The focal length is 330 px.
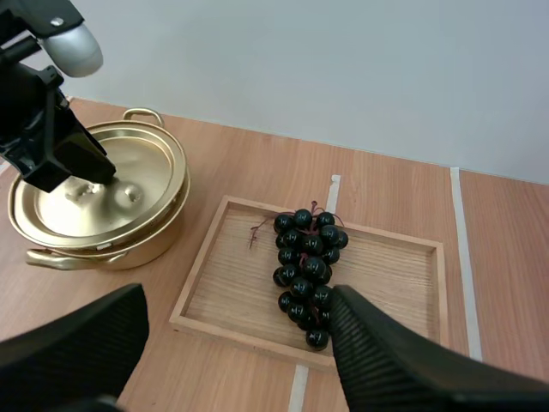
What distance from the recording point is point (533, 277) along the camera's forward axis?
37.3 cm

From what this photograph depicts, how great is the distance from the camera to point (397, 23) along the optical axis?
341mm

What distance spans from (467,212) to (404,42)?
8.82 inches

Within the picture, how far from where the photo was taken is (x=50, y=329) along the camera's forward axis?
7.8 cm

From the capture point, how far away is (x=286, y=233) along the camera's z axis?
1.154ft

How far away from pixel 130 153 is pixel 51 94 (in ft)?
0.409

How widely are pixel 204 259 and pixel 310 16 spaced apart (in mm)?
285

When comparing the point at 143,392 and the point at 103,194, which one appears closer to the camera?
the point at 143,392

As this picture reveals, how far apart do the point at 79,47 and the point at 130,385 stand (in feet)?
0.920

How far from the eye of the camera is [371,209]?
42.6 centimetres

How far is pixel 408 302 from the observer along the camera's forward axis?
1.132ft

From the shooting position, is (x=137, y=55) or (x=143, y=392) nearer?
(x=143, y=392)

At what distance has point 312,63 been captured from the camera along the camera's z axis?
0.398 metres

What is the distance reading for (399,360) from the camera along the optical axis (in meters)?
0.067

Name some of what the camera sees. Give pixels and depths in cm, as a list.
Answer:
- grapes (308,257): 32.4 cm
- gold pot (129,244): 31.0 cm
- wooden tray (386,266): 36.8 cm

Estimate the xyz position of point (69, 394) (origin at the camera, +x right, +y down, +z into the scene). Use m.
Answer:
(-0.047, 0.042, 0.075)

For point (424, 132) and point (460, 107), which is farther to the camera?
point (424, 132)

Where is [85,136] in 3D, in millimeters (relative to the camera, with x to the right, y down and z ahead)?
(-168, -64, 290)
